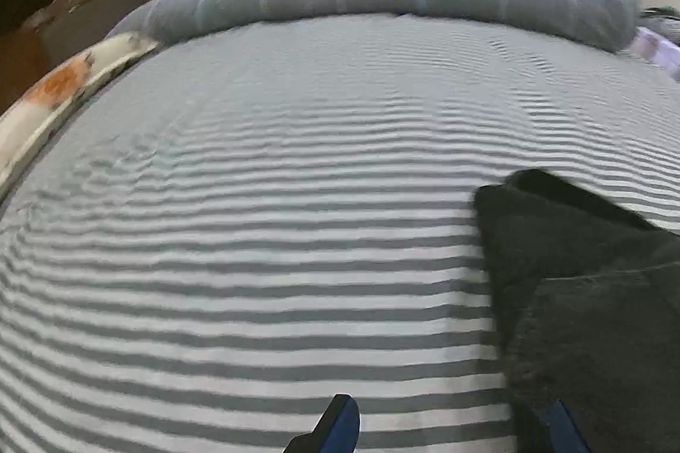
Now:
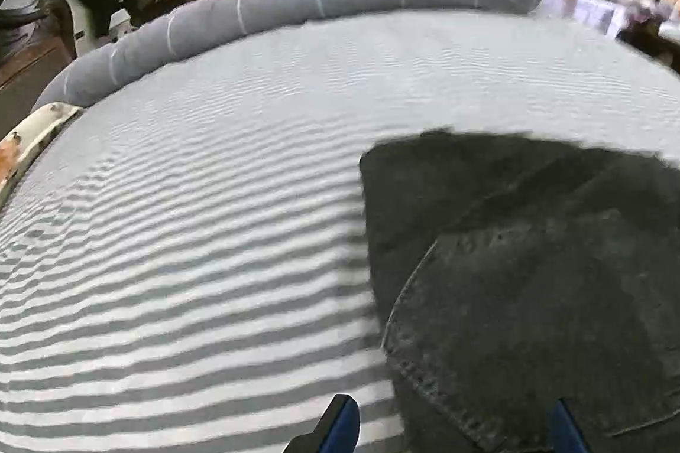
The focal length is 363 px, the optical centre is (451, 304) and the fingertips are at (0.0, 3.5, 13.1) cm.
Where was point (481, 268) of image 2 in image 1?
[582, 310]
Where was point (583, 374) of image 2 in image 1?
[642, 412]
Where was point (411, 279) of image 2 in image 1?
[529, 315]
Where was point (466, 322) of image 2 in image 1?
[571, 359]
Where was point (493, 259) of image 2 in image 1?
[590, 302]
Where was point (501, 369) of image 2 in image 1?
[585, 401]
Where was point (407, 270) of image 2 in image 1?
[524, 305]
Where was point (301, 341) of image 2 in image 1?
[414, 352]
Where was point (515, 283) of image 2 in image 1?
[605, 326]
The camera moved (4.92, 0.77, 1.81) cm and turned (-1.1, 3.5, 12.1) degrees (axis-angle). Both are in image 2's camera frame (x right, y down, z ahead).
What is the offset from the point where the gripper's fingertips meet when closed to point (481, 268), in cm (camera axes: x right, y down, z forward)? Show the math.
Match in image 1: (582, 310)
Lens distortion: too large to triangulate
Depth by eye ≈ 16.8 cm
Right of the camera = (x - centre x) × depth / focal length = (481 - 451) × 16.8 / 363 = 1.4 cm
Down from the camera = (y - centre y) × depth / focal length = (268 - 304) × 16.8 / 363 = -1.7 cm
From the fingertips = (right, down, depth) - fingertips = (1.4, -1.7, 16.8) - (0.0, 3.5, 13.1) = (1.4, -5.2, 3.7) cm
Between the fingers? no
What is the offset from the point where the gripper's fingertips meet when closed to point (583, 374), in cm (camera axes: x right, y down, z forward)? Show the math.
Match in image 1: (642, 412)
Lens distortion: too large to triangulate
Depth by eye ≈ 14.4 cm
Right of the camera ≈ 5.6 cm
Down from the camera ≈ 3.0 cm
From the fingertips = (right, down, depth) - fingertips = (5.6, 3.0, 14.4) - (0.0, 3.5, 13.1) = (5.6, -0.5, 1.3) cm
Between the fingers? no
